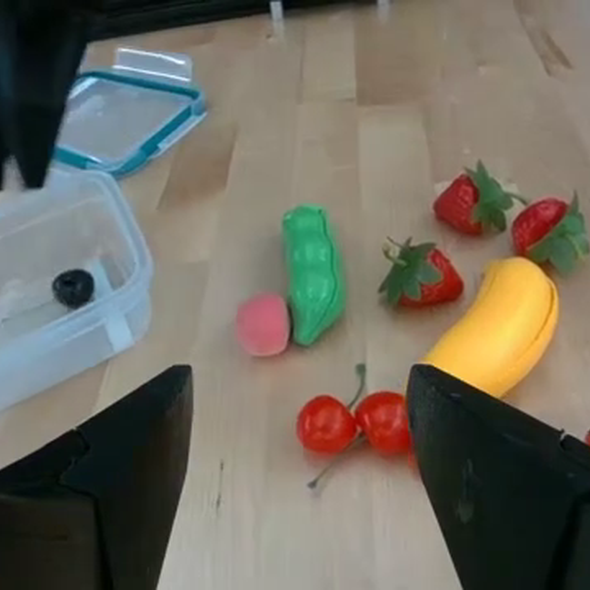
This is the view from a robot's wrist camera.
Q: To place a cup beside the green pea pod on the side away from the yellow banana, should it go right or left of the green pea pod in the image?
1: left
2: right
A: 1: left
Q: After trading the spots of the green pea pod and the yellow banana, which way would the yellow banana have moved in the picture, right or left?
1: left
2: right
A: 1: left
